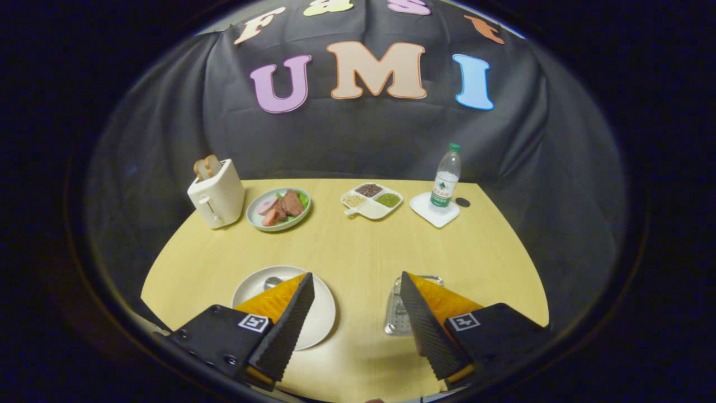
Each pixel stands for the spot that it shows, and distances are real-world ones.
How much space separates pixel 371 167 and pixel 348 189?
0.198m

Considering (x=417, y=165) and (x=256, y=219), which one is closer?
(x=256, y=219)

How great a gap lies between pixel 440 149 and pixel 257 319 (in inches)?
31.43

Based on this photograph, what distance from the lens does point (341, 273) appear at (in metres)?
0.372

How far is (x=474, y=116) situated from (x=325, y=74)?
2.030 ft

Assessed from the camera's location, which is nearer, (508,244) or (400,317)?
(400,317)

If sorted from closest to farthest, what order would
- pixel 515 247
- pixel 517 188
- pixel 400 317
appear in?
pixel 400 317, pixel 515 247, pixel 517 188

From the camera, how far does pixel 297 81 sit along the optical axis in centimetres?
53.2

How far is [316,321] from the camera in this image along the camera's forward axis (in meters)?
0.265

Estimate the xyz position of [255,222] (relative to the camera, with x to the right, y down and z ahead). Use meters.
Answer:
(-0.323, 0.048, 0.492)

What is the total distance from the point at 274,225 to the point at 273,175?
492mm

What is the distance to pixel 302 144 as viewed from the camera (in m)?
0.731

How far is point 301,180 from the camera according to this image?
2.386ft

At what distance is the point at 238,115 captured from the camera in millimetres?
612

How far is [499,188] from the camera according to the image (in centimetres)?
70.5

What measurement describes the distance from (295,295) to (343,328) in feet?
0.813

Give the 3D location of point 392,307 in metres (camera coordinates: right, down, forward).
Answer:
(0.054, 0.196, 0.272)

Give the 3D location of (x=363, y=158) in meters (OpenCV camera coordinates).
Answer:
(0.008, -0.248, 0.755)

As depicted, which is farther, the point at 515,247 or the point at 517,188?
the point at 517,188

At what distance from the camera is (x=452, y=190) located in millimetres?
457

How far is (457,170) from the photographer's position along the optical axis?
428 millimetres

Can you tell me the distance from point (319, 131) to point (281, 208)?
1.342 ft

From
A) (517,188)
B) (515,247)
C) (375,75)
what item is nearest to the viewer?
(515,247)
